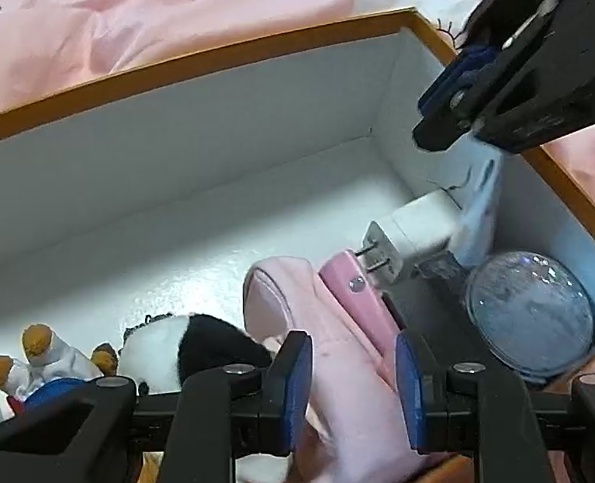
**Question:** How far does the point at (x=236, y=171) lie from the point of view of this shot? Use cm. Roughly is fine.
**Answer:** Approximately 37 cm.

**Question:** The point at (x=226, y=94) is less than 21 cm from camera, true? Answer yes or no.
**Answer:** No.

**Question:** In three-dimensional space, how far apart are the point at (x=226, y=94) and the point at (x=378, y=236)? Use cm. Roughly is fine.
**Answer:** Best guess: 12 cm.

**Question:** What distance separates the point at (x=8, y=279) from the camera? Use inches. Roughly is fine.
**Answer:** Looks like 12 in.

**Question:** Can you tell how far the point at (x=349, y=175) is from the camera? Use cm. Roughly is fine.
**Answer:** Maybe 39 cm.

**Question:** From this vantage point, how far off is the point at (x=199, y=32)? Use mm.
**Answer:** I'd say 397 mm.

